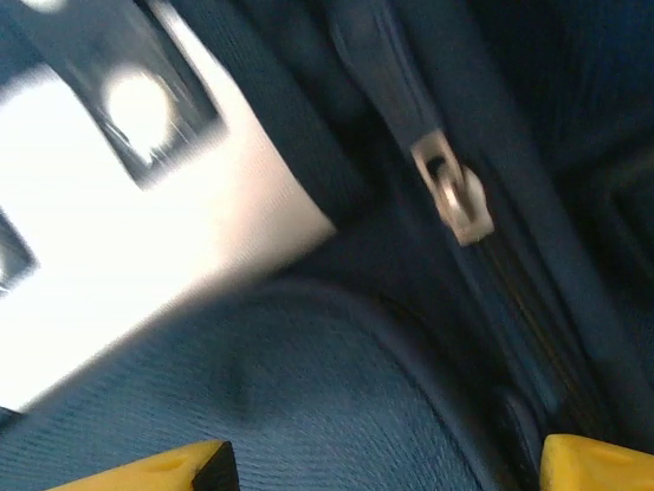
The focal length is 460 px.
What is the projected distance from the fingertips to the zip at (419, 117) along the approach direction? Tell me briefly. 2.2 cm along the approach axis.
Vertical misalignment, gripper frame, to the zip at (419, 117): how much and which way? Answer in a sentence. It's 6.3 cm up.
